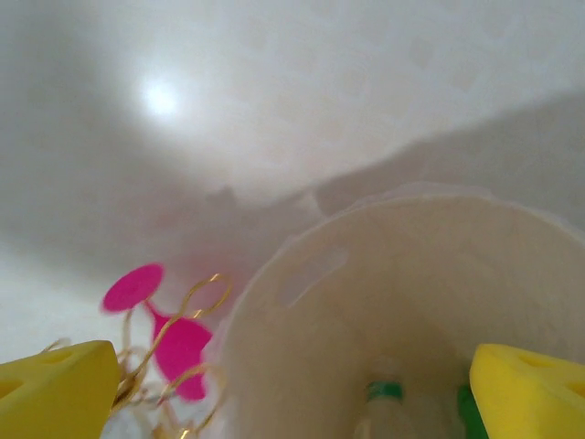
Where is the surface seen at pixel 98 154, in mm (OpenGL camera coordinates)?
(-207, 73, -382)

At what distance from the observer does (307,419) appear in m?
0.357

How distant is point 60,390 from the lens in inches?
2.86

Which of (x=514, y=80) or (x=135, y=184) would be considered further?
(x=135, y=184)

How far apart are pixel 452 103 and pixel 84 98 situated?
354 mm

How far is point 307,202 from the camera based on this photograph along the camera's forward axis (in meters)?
0.408

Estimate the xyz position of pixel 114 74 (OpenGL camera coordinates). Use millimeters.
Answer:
(-166, 138, -333)

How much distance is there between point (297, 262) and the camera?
1.150 feet

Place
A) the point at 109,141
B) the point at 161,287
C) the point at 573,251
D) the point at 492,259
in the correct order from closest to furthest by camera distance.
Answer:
1. the point at 573,251
2. the point at 492,259
3. the point at 109,141
4. the point at 161,287

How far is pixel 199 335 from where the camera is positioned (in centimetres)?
44.7

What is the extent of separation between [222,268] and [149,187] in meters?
0.140

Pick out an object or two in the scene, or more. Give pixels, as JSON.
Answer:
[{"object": "green band", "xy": [385, 394]}]

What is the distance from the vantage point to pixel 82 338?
22.96 inches

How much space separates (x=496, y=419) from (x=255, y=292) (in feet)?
0.830

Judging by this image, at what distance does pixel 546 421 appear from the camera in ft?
0.222

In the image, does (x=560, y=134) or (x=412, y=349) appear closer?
(x=560, y=134)

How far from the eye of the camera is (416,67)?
12.62 inches

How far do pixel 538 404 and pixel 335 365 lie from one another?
0.358 meters
